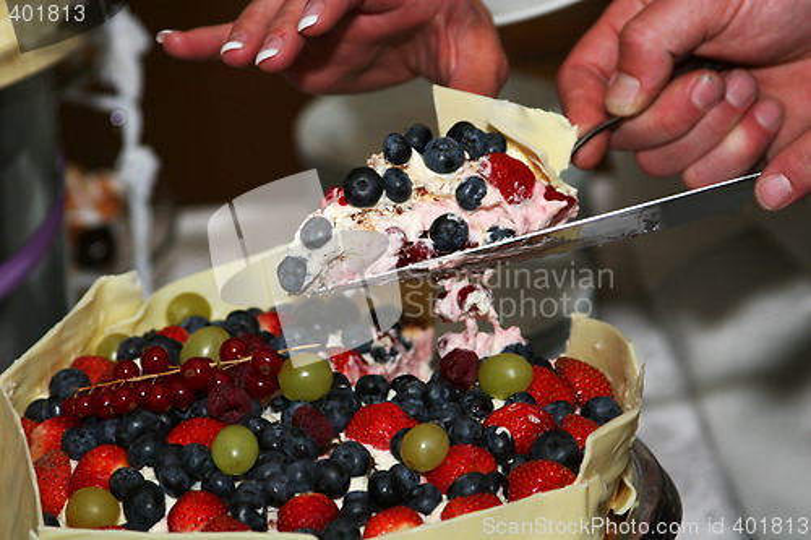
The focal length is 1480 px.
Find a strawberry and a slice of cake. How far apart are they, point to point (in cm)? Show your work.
Strawberry: pixel (461, 464), depth ≈ 53.6 cm
Slice of cake: pixel (437, 193), depth ≈ 58.2 cm
Gap across the image ≈ 10.1 cm
Depth gap = 58.2 - 53.6 = 4.6 cm
Distance = sqrt(gap across the image^2 + depth gap^2) = sqrt(10.1^2 + 4.6^2) = 11.1 cm
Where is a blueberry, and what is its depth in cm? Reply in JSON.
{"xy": [557, 448], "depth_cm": 54.0}
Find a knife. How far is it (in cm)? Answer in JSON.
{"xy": [579, 234], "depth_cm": 58.0}
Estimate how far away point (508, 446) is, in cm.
54.6
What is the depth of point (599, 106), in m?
0.73
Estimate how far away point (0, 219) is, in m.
0.71
